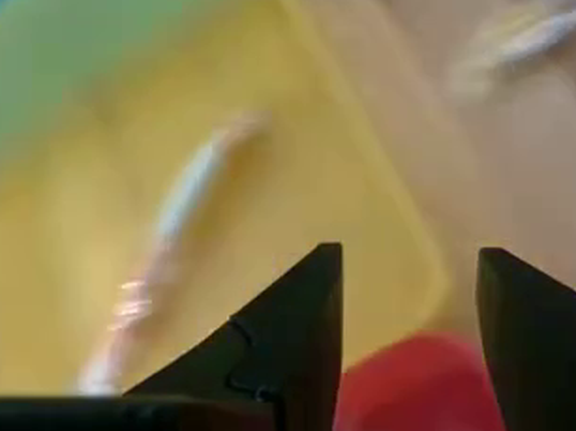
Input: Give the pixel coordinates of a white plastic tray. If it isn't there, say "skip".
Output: skip
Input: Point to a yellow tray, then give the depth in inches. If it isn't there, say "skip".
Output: (x=119, y=77), 11.8 in
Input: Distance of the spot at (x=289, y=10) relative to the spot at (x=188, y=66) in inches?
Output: 2.2 in.
